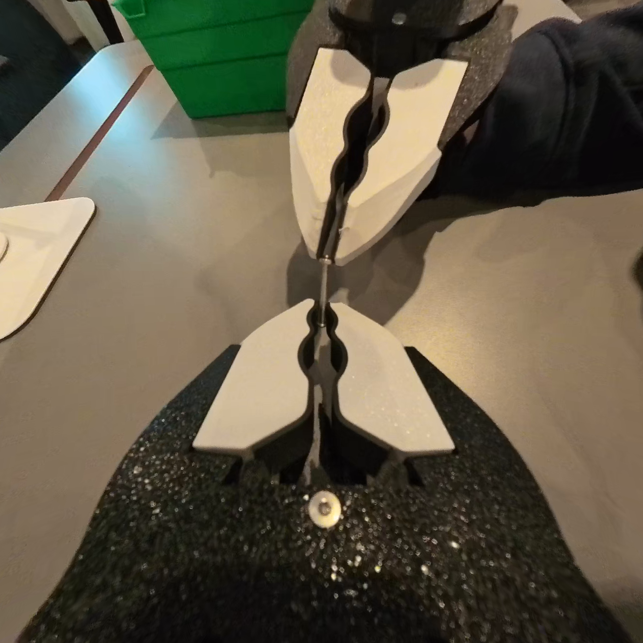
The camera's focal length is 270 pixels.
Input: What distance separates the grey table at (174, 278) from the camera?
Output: 21.6 centimetres.
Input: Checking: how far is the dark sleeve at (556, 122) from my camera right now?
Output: 16.5 centimetres.
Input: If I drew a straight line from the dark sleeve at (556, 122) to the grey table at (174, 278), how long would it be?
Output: 28.1 centimetres.
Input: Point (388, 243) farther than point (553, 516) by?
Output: 14.6 centimetres.
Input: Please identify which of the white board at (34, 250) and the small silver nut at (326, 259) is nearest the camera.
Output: The small silver nut.
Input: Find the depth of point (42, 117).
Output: 42.9 centimetres.
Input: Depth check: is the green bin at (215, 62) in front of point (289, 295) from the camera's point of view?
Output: No.
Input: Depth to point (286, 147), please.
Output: 27.8 centimetres.
